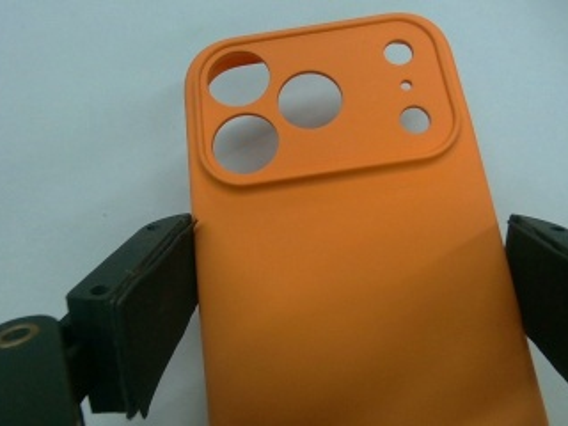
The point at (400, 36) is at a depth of 0.088 m.
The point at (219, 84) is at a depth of 0.146 m.
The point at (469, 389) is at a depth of 0.076 m.
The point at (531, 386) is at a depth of 0.075 m.
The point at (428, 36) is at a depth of 0.088 m.
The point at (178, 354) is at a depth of 0.111 m.
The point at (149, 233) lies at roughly 0.082 m from the camera.
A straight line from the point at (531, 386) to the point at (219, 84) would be 0.133 m long.
